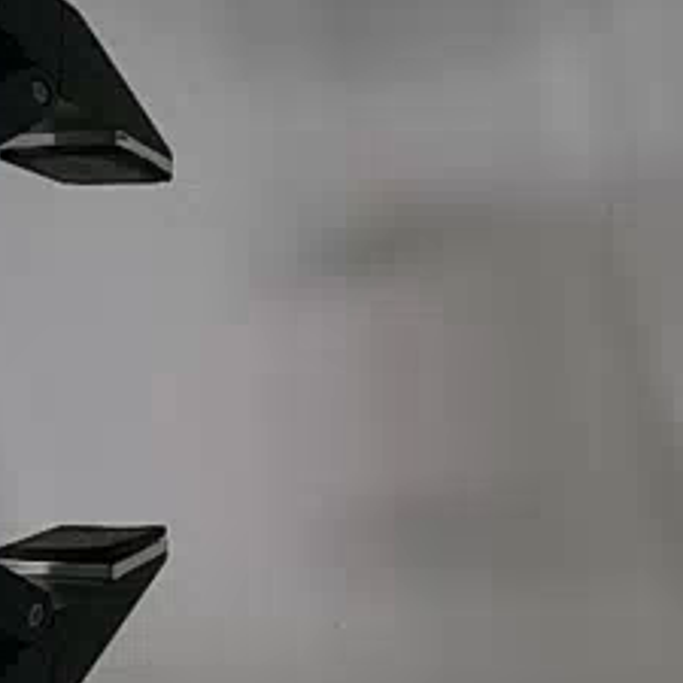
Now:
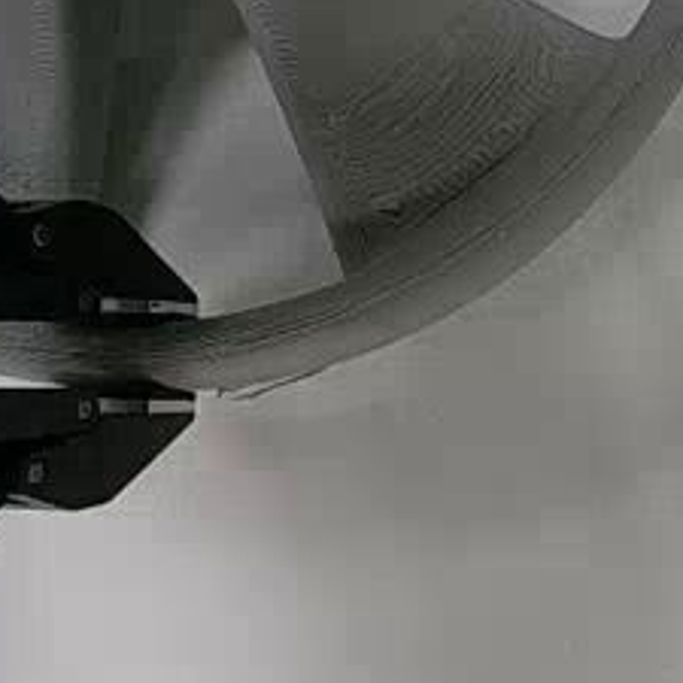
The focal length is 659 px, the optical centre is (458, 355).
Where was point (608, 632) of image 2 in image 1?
[499, 197]
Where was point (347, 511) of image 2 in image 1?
[294, 74]
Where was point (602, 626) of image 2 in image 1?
[494, 192]
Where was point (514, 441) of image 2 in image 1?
[441, 28]
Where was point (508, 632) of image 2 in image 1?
[415, 189]
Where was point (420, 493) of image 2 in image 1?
[356, 64]
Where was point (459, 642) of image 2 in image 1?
[374, 192]
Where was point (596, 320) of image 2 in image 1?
out of view
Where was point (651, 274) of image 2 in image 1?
out of view
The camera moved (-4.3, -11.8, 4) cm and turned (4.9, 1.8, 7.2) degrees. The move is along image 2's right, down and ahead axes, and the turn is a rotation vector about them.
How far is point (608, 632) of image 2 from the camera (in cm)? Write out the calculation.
In image 1: (499, 197)
Lens distortion: small
Without the rotation = (499, 197) rotated by (-4.9, -1.8, -7.2) degrees = (462, 253)
Parallax in y = 253 − 632 = -379 px
Pixels from centre = 253 − 355 = -102 px
Depth = (focal length × move down − pixels from centre × move ahead) / parallax = (659 × (-11.8) − (-102) × 4) / (-379) = (-7776.2 − (-408)) / (-379) = -7368.2 / (-379) = 19.4 cm
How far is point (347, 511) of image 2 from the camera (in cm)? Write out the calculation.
In image 1: (294, 74)
Lens distortion: small
Without the rotation = (294, 74) rotated by (-4.9, -1.8, -7.2) degrees = (247, 159)
Parallax in y = 159 − 511 = -352 px
Pixels from centre = 159 − 355 = -196 px
Depth = (focal length × move down − pixels from centre × move ahead) / parallax = (659 × (-11.8) − (-196) × 4) / (-352) = (-7776.2 − (-784)) / (-352) = -6992.2 / (-352) = 19.9 cm
